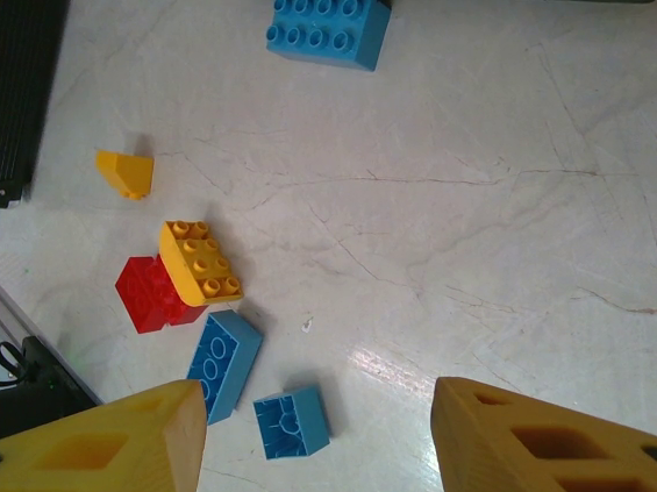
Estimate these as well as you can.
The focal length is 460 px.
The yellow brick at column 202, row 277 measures 3.7cm across.
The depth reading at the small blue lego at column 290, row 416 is 25.3cm.
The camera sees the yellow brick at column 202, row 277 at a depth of 28.2cm.
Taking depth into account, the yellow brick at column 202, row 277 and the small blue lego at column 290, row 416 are 9.7cm apart.
